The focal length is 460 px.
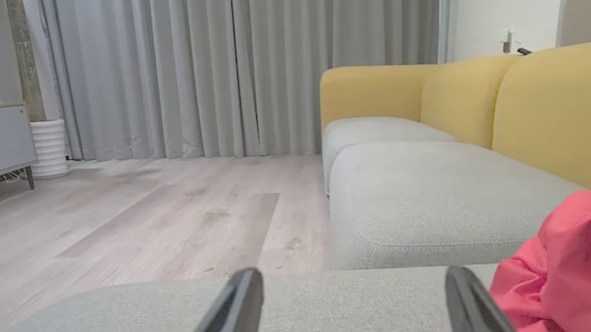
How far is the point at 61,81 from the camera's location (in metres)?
3.832

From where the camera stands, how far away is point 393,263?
2.283ft

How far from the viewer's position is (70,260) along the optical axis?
1.665 metres

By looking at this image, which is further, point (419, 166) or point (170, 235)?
point (170, 235)

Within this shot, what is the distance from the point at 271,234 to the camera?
6.030 ft

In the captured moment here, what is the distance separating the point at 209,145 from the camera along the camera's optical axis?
3.864 metres

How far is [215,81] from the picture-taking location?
12.448 ft

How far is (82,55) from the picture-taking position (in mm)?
3808

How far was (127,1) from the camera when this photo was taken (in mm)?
3743

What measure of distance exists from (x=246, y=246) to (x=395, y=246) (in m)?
1.087

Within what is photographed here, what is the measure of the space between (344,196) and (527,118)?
724mm

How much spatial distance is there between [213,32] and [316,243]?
2.485 metres

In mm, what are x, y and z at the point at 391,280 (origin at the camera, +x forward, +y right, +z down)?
(457, 98, 118)

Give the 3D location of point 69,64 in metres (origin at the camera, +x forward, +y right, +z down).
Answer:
(3.815, -1.683, -0.741)

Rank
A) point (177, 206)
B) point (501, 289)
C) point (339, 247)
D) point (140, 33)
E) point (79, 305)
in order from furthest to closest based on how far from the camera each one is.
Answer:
point (140, 33) → point (177, 206) → point (339, 247) → point (79, 305) → point (501, 289)

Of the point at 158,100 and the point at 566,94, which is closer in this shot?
the point at 566,94

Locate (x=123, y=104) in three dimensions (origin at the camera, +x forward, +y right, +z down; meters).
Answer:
(3.850, -1.312, -0.452)

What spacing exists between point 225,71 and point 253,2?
54.0 centimetres

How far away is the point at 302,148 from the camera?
151.37 inches

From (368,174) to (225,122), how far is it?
9.222 feet

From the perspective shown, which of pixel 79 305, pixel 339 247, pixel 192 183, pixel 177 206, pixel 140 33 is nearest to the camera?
pixel 79 305

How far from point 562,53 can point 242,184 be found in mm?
1855

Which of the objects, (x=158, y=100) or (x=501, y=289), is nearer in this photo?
(x=501, y=289)
